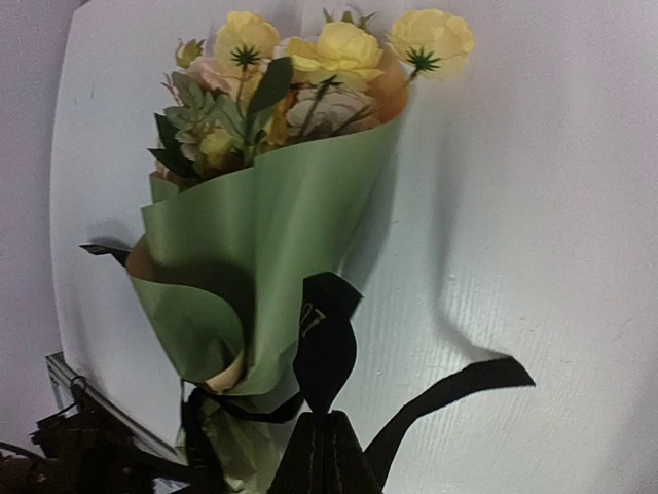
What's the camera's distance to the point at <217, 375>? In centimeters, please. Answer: 24.2 centimeters
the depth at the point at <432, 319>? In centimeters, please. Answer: 26.1 centimeters
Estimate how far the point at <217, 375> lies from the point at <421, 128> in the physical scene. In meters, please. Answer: 0.236 meters
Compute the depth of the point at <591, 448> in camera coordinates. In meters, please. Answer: 0.208 meters
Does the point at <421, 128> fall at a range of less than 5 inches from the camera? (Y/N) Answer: N
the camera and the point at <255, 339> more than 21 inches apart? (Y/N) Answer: N
